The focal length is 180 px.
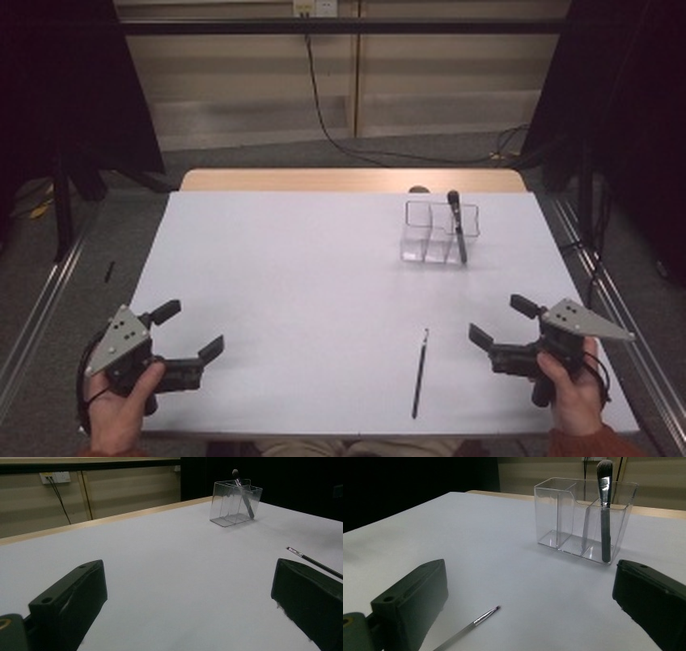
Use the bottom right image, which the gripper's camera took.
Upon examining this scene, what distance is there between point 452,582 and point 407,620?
0.678 ft

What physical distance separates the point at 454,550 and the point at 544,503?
0.185 m

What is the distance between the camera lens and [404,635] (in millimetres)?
60

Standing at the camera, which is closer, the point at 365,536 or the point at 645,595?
the point at 645,595

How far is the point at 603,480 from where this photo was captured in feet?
0.791

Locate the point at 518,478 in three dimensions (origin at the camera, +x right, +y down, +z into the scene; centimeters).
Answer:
(5.0, -72.9, 168.6)

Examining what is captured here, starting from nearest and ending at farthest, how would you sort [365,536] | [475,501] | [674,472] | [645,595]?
[645,595] < [365,536] < [475,501] < [674,472]

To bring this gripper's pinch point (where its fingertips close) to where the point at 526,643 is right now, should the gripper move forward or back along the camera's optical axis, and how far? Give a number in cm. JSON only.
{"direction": "forward", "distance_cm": 6.2}

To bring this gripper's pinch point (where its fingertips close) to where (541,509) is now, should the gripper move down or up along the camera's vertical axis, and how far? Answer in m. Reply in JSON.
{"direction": "up", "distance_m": 0.078}

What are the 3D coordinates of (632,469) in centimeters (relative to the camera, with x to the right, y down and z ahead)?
(82.2, -58.3, 119.9)

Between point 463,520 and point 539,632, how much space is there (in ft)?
1.123

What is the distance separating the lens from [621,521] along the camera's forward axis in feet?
0.680

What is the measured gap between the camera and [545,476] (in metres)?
1.541

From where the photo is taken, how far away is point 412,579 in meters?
0.070

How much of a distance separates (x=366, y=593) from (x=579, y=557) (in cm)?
32.6

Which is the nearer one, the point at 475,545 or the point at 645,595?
the point at 645,595

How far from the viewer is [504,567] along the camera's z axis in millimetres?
274

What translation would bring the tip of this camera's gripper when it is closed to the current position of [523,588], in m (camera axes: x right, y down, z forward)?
(0.004, 0.038, 0.122)

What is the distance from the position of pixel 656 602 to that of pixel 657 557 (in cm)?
24.8

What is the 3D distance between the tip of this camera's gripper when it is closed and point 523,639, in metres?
0.103

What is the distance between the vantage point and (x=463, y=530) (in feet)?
1.298

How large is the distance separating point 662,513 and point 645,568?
450 millimetres

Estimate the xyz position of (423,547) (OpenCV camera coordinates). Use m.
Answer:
(-0.181, -0.012, 0.351)

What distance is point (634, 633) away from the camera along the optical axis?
169mm

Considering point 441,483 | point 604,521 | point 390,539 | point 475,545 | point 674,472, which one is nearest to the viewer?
point 604,521

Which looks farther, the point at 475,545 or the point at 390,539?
the point at 390,539

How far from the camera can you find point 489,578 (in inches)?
10.14
